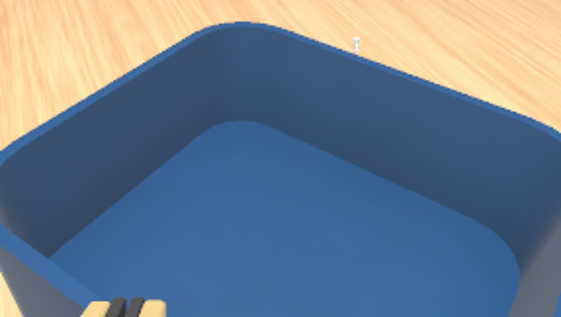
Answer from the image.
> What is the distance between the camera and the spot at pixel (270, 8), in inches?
about 17.3 inches
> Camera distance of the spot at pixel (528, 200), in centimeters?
about 24.1 centimeters
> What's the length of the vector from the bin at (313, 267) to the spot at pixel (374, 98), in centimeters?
about 9.0 centimeters
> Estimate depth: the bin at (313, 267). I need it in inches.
about 9.4 inches
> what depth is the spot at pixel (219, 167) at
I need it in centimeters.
about 28.2 centimeters
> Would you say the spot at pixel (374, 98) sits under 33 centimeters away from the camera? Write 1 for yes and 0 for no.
1
